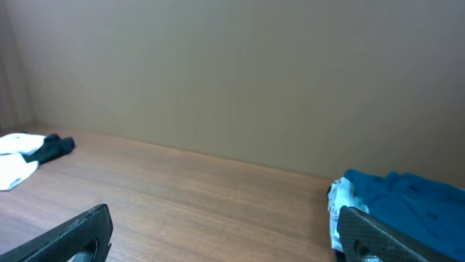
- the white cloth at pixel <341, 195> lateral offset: right 209 millimetres
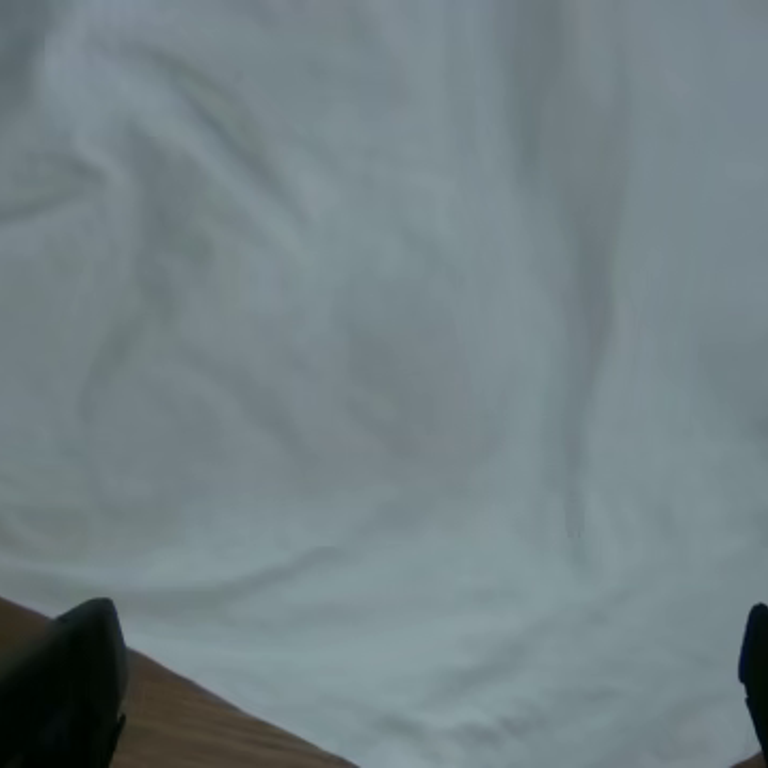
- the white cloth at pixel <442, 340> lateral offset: left 2 millimetres
